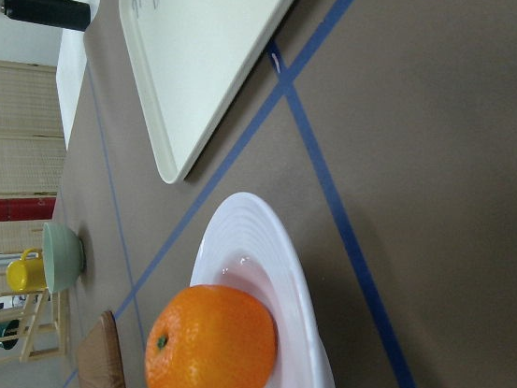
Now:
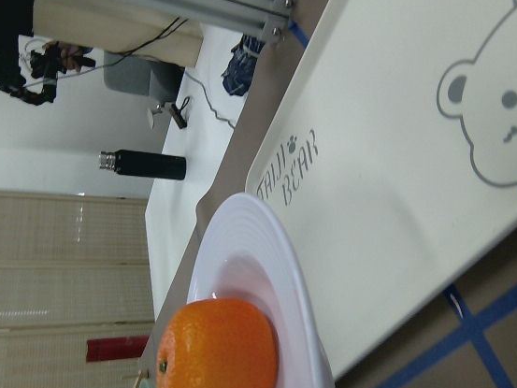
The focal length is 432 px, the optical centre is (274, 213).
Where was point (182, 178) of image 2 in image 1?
[85, 27]
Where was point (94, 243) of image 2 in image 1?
[6, 112]
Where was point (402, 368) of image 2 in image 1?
[237, 141]
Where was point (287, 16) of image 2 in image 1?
out of view
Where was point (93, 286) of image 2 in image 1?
[7, 157]
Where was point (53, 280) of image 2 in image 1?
out of view
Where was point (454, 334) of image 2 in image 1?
[274, 92]
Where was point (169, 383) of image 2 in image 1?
moved
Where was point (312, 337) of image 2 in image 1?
moved
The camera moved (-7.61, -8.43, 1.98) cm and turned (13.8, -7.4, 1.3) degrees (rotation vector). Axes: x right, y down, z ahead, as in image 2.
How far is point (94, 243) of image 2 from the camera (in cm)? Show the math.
Same point in image 1: (6, 112)
Lens distortion: small
Without the rotation = (6, 112) rotated by (-13.8, 7.4, -1.3) degrees = (82, 226)
Disparity in y = 226 − 243 = -17 px
Pixels from centre = 226 − 213 = 13 px
Depth = (focal length × move down − pixels from centre × move ahead) / disparity = (432 × (-8.43) − 13 × 1.98) / (-17) = (-3641.76 − 25.74) / (-17) = -3667.5 / (-17) = 215.7 cm
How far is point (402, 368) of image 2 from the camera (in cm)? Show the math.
Same point in image 1: (237, 141)
Lens distortion: small
Without the rotation = (237, 141) rotated by (-13.8, 7.4, -1.3) degrees = (293, 246)
Disparity in y = 246 − 368 = -122 px
Pixels from centre = 246 − 213 = 33 px
Depth = (focal length × move down − pixels from centre × move ahead) / disparity = (432 × (-8.43) − 33 × 1.98) / (-122) = (-3641.76 − 65.34) / (-122) = -3707.1 / (-122) = 30.4 cm
